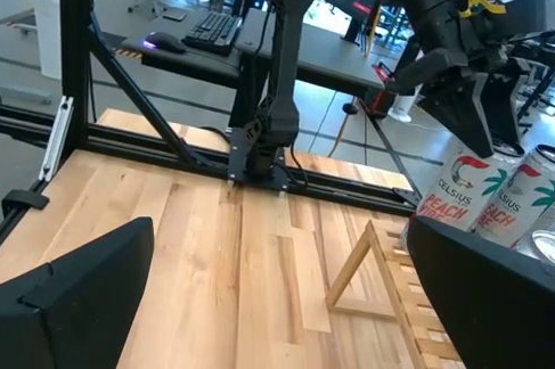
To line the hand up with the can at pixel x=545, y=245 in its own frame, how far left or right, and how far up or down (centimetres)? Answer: Right: 22.3 cm, then down: 10.4 cm.
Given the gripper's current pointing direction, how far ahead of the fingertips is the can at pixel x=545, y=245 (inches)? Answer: 6.1 in.
